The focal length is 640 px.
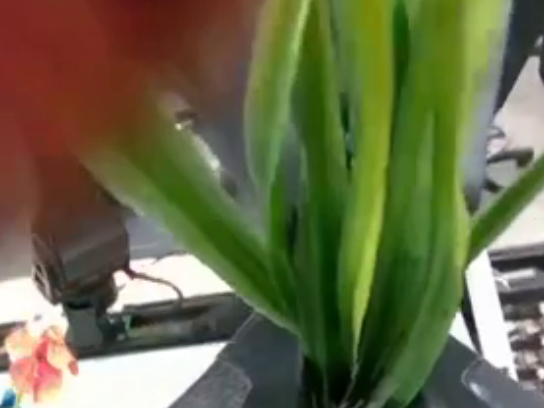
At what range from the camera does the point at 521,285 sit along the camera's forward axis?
0.626 m

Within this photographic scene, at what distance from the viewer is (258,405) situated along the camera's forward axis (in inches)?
2.51

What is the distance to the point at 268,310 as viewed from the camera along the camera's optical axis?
8.5cm

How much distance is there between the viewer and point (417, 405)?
0.220 ft

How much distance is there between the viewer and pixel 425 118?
71 millimetres

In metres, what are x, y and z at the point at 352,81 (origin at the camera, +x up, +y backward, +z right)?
(0.014, -0.072, 0.009)

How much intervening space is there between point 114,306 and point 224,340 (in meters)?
0.122

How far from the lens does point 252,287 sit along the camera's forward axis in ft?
0.271

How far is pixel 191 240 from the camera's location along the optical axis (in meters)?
0.081

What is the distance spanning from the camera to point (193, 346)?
624 millimetres

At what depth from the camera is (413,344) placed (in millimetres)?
78

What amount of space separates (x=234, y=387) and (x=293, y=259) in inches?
0.79

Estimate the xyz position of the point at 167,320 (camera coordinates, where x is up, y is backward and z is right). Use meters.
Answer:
(-0.118, -0.645, -0.105)

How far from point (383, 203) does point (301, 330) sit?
20 mm

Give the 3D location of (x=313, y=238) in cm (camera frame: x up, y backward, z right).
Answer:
(-0.4, -8.1, 0.5)

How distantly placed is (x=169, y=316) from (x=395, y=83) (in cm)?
60.4

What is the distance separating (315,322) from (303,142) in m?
0.024
